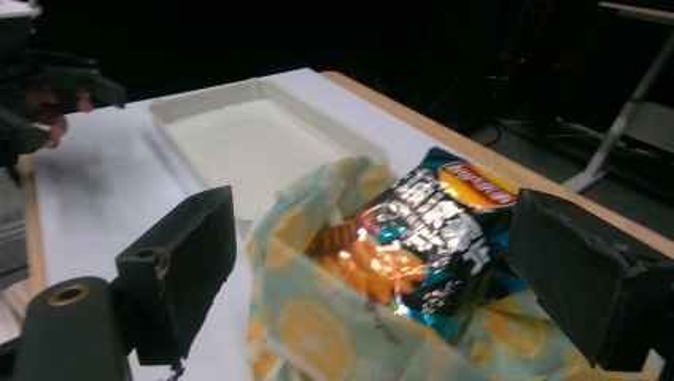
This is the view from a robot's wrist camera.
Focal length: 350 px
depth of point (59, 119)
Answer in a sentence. Along the camera's viewing axis, point (59, 119) is 40.3 cm out.
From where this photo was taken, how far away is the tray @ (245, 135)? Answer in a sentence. The distance from the camera to the tray @ (245, 135) is 52.2 cm.
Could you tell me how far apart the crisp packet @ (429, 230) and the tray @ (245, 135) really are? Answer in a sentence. The Euclidean distance from the crisp packet @ (429, 230) to the tray @ (245, 135) measures 36.0 cm.
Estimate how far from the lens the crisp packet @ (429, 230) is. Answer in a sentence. The camera depth at the crisp packet @ (429, 230) is 24.7 cm.
